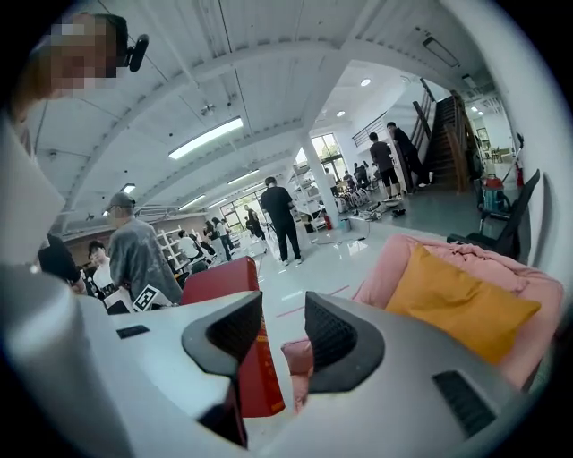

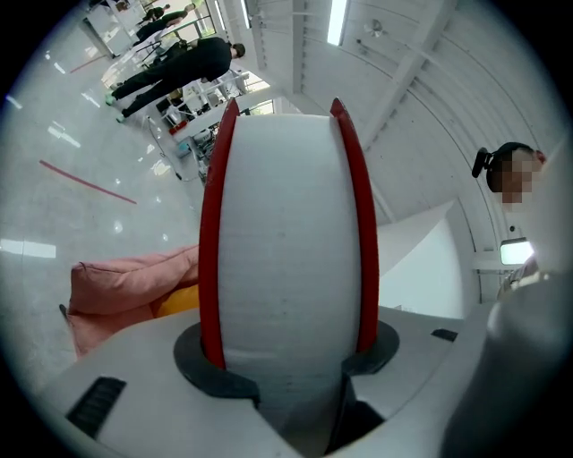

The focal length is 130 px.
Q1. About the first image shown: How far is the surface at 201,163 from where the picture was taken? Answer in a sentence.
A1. The surface at 201,163 sits 2.74 metres from the camera.

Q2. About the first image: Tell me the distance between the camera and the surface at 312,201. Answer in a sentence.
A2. The surface at 312,201 is at a depth of 3.88 metres.

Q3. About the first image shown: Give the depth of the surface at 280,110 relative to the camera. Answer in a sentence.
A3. The surface at 280,110 is at a depth of 2.19 metres.

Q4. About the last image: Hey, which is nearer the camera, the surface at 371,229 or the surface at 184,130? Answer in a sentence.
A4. Of the surface at 184,130 and the surface at 371,229, the one nearer the lens is the surface at 371,229.

